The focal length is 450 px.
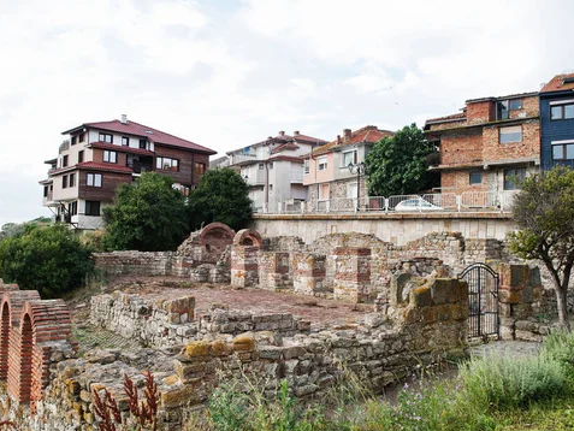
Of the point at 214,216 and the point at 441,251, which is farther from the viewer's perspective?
the point at 214,216

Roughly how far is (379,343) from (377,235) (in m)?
16.2

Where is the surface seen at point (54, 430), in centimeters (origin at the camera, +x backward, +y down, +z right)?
(-613, 302, -327)

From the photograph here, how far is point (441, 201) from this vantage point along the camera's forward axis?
2124cm

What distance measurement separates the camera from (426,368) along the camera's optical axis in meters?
7.33

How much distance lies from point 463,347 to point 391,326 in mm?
1503

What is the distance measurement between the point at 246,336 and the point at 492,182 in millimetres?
29750

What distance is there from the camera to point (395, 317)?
782cm

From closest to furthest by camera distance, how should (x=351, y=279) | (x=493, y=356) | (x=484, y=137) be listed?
1. (x=493, y=356)
2. (x=351, y=279)
3. (x=484, y=137)

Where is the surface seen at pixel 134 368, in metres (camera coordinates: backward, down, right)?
(-5.80, 2.02, -2.01)

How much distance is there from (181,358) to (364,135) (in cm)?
3978

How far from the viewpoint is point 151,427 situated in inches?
159

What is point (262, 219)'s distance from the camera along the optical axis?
32.1 metres

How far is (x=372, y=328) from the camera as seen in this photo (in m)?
7.67

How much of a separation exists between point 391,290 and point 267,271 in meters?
10.9

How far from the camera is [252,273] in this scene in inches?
808

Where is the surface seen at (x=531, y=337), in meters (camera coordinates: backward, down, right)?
(-9.02, 2.39, 4.76)

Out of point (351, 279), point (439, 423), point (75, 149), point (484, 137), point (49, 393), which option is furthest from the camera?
point (75, 149)

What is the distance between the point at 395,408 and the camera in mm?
4662

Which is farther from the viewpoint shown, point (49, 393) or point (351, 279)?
point (351, 279)

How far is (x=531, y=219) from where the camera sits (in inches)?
371

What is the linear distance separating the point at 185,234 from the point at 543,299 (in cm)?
2402

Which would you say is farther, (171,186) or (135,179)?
(135,179)
